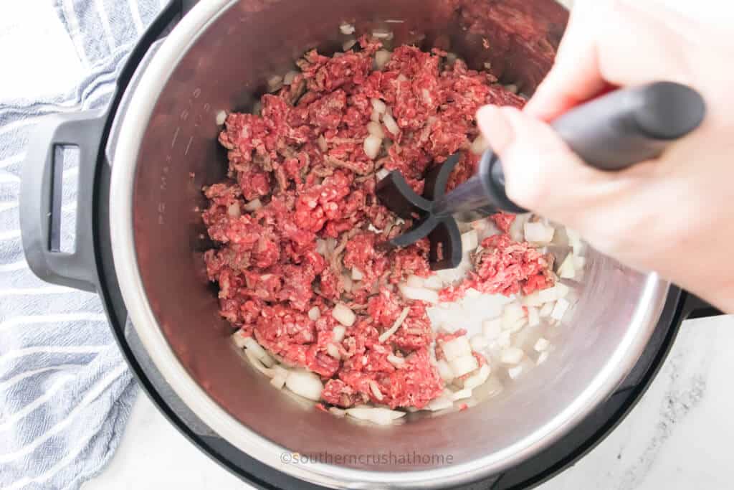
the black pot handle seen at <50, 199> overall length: 3.3 inches
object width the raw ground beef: 8.3 inches
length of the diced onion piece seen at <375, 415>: 1.3 inches
